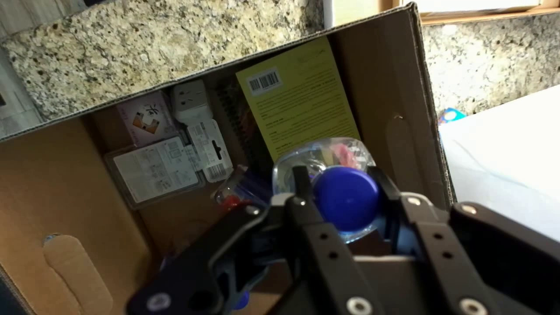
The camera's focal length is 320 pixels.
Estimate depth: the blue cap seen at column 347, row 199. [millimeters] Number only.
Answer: 144
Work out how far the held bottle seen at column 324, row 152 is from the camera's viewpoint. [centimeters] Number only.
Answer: 19.0
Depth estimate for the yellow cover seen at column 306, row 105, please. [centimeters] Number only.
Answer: 47.8
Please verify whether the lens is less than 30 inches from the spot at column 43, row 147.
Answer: yes
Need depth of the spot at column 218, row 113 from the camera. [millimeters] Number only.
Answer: 496
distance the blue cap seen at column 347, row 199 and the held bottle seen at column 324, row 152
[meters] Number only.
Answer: 0.051
